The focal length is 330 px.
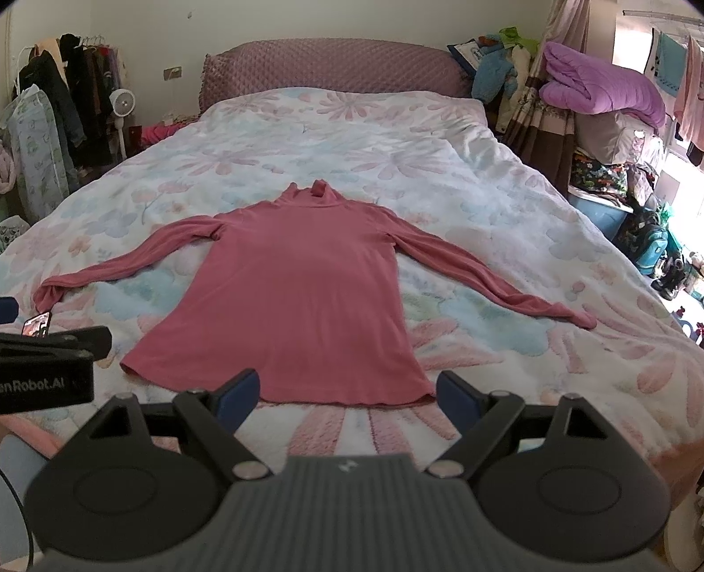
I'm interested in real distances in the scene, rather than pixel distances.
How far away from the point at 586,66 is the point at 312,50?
171.3cm

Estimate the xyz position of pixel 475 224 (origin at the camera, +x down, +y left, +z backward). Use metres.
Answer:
(-0.143, -0.284, -0.718)

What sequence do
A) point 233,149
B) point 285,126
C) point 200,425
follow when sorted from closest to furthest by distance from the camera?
point 200,425 → point 233,149 → point 285,126

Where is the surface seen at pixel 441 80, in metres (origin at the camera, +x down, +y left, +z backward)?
(-1.330, -0.575, -1.792)

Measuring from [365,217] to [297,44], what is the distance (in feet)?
6.487

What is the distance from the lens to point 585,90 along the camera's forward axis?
1130 millimetres

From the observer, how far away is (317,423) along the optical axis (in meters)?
0.312

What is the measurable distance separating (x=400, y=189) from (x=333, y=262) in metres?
0.416

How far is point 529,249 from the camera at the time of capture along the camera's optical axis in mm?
659

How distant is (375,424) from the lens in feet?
1.046

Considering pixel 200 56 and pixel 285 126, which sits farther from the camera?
pixel 200 56

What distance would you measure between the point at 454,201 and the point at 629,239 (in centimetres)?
161.9

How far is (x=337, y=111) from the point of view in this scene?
5.433 ft

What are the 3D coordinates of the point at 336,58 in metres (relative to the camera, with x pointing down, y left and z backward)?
(-1.512, 0.099, -1.835)

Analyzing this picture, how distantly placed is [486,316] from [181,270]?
1.667 ft

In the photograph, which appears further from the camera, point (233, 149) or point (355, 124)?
point (355, 124)

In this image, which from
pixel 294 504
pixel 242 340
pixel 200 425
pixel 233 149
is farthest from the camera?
pixel 233 149

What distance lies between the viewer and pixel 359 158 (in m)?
1.059

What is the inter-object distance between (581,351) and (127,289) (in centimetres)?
73.9

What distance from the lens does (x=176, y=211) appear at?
0.716 m

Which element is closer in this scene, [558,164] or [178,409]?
[178,409]

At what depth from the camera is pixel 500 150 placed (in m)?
1.212

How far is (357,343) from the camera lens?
0.408 meters
